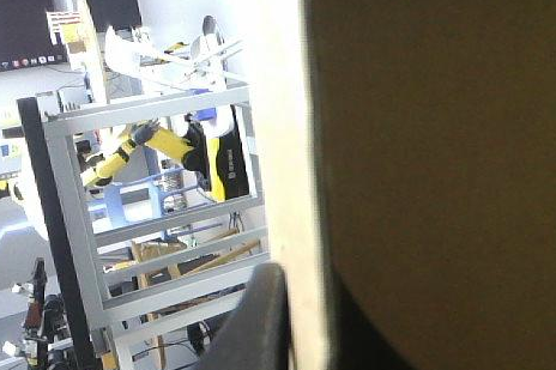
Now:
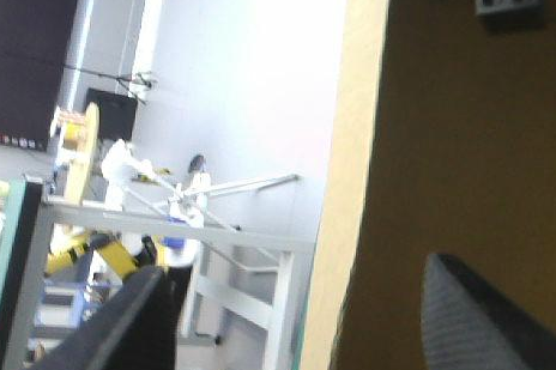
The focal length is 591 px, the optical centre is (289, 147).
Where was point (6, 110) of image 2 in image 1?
[9, 32]
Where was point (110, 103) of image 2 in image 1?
out of view
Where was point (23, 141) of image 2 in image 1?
[42, 58]
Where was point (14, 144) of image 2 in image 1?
[34, 63]
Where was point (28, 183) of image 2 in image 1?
[31, 99]
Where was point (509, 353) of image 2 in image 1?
on the gripper
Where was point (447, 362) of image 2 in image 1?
on the gripper
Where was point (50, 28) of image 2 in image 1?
out of view
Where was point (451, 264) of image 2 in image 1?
on the gripper
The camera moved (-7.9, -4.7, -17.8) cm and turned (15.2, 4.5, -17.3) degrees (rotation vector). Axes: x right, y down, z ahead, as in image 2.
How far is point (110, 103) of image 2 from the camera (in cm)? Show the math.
In image 1: out of view, so can't triangulate
Depth by eye ≈ 536.7 cm
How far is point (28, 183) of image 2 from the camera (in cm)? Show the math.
In image 1: (31, 99)
Lens distortion: small
Corrected for the turn = (31, 99) rotated by (-15.2, -4.5, 17.3) degrees = (-21, 171)
Shift in x = -21 - 28 = -49 px
Pixels from centre = -21 - 289 = -310 px
Depth = (focal length · move right - pixels from centre · move ahead) / shift = (591 · (-7.9) - (-310) · (-17.8)) / (-49) = (-4668.9 - 5518) / (-49) = -10186.9 / (-49) = 207.9 cm
